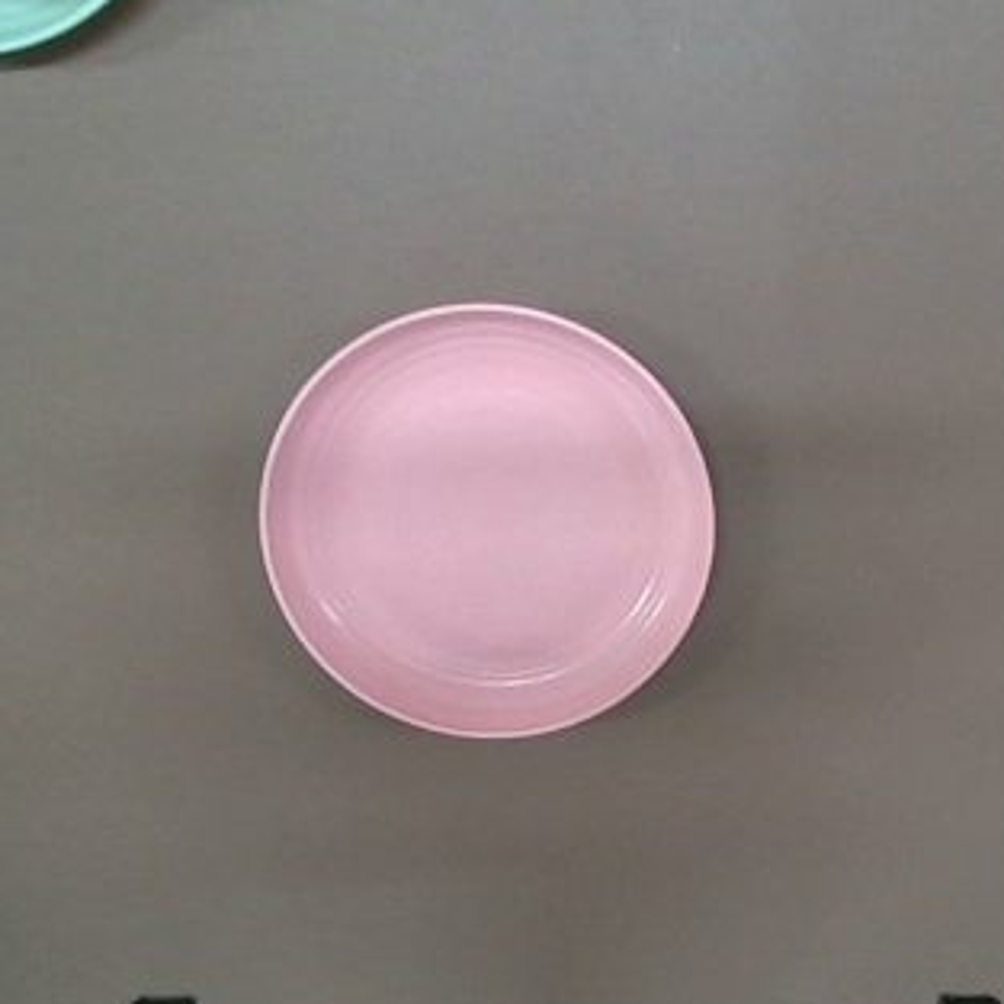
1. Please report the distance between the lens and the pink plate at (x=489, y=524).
I'd say 56.9 cm.
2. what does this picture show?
an empty pink plate sits in the middle of a grayish-brown surface, with the edge of a green dish in the top left corner and dark gripper tips at the bottom.
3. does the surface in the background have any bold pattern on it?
no, it's a plain grayish-brown surface with no bold pattern.
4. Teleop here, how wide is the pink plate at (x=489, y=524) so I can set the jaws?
roughly 20.0 cm
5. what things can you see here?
pink plate, part of a green dish, dark gripper tips
